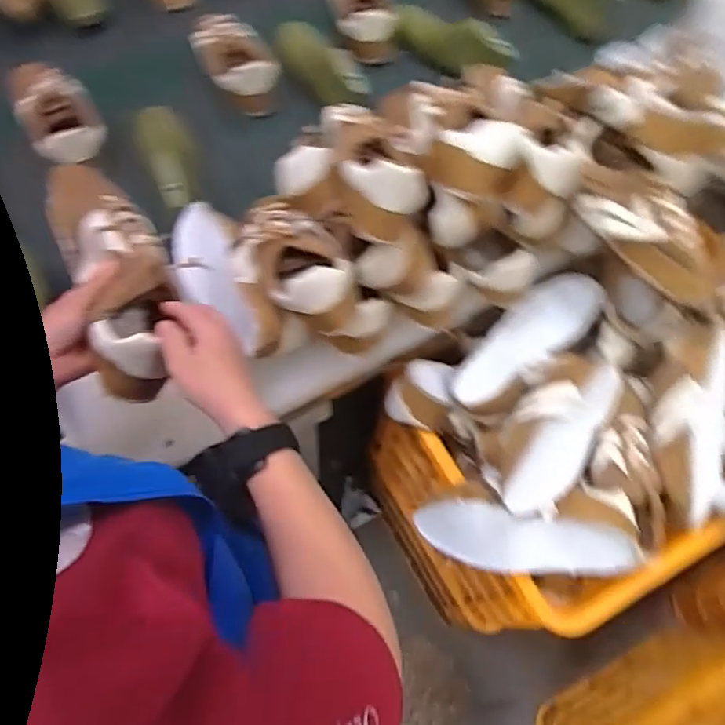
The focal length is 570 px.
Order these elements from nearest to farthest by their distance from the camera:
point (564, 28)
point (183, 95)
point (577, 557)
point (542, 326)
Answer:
point (577, 557)
point (542, 326)
point (183, 95)
point (564, 28)

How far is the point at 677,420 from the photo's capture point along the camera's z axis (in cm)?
68.3

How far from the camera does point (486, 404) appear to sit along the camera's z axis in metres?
0.734

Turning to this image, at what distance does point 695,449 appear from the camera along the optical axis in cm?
67.5

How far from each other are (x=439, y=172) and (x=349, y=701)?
53.4cm

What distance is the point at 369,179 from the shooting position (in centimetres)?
53.8

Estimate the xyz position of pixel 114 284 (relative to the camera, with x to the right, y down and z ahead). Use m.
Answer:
(-0.220, -0.069, 0.501)

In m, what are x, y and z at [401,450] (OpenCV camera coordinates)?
(0.066, 0.150, 0.962)

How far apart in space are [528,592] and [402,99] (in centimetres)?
62.1

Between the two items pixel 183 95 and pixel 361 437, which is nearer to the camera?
pixel 183 95

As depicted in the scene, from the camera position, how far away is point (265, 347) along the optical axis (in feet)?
2.007

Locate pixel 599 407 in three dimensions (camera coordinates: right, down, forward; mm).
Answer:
(295, 56, 703)

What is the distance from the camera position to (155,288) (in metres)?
0.514

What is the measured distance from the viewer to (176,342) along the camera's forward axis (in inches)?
18.89

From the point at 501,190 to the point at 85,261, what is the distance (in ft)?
1.434

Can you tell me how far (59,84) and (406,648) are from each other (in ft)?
4.161

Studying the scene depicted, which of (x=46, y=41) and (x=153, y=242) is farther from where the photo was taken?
(x=46, y=41)

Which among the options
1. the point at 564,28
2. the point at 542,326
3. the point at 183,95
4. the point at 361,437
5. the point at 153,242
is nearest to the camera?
the point at 153,242

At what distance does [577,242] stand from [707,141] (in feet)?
0.553

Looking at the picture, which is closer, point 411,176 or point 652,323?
point 411,176

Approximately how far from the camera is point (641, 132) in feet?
2.056

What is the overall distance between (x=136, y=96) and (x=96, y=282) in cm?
58.0

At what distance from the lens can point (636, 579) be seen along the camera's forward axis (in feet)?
2.261
